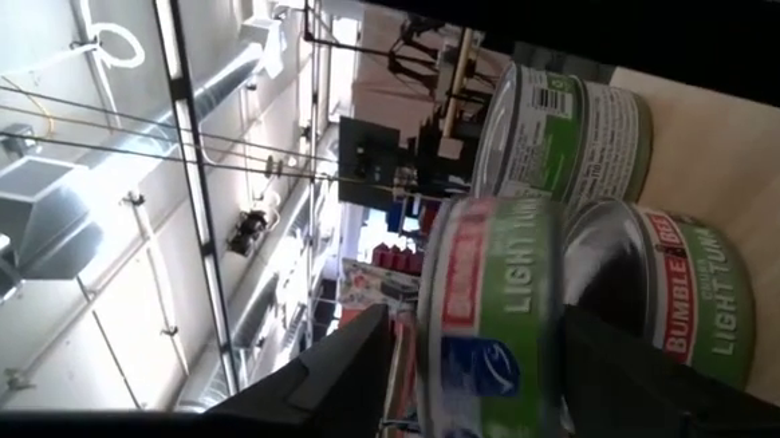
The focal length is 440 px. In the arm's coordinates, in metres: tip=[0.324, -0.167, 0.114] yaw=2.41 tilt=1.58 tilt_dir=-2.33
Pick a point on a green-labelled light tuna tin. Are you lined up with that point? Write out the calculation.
Green-labelled light tuna tin: pixel (484, 328)
Where the gripper would land if lowered straight down: (771, 363)
Offset right in the image: about 0.005 m (measured parallel to the ground, though from here the point appears left of the landing spot)
Offset up in the image: about -0.013 m (measured parallel to the ground, though from here the point appears above the landing spot)
Image right, in the arm's axes = (cos(yaw), sin(yaw)) = (cos(2.41), sin(2.41)) = (-0.744, 0.668)
Image up, in the arm's axes = (-sin(yaw), cos(yaw)) = (-0.668, -0.744)
Move = offset right * image right + offset up * image up = 0.005 * (-0.744, 0.668) + (-0.013) * (-0.668, -0.744) = (0.005, 0.013) m
Goal = tip + move = (0.324, -0.167) + (0.005, 0.013) = (0.329, -0.154) m
Length of the move = sqrt(0.005^2 + 0.013^2) = 0.014 m
Lined up (within 0.02 m)? 0.014 < 0.02, so yes
